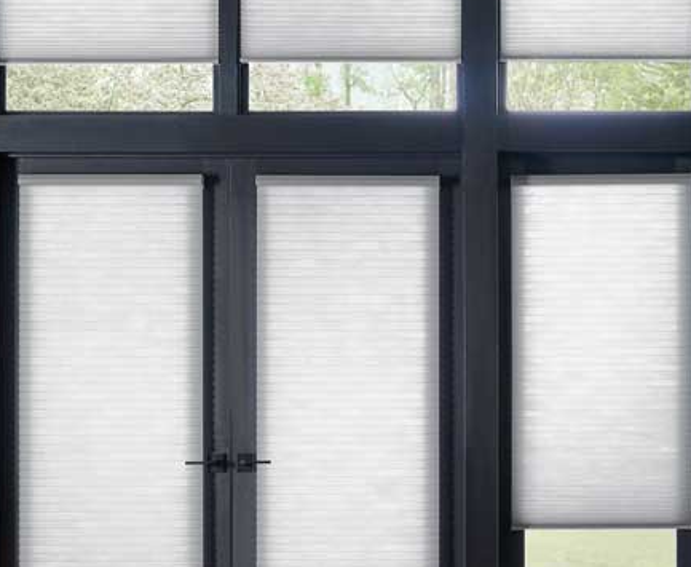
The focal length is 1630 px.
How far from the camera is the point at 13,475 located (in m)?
6.30

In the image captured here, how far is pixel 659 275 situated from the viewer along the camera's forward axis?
642 cm

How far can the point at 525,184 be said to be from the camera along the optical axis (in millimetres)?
6418

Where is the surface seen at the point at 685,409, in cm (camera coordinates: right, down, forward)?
(130, 48, 642)

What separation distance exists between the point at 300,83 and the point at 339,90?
0.50 feet

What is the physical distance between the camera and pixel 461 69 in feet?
21.0

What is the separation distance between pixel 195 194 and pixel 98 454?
3.56 ft

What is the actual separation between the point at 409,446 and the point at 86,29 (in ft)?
6.76

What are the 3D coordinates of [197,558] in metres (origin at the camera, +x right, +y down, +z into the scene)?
(-0.58, 1.07, 6.33)

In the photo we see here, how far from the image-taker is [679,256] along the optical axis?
6.43 meters

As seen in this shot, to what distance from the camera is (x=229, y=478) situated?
6.33 m

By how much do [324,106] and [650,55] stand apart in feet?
4.21

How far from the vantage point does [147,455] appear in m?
6.33

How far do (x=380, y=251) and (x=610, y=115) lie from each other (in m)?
1.03

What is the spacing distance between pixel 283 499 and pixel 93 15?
2.03 m

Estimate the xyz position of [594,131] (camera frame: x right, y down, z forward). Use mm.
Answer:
(956, -585, 6377)

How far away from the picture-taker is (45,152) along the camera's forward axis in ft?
20.6

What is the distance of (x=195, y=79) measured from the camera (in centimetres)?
645
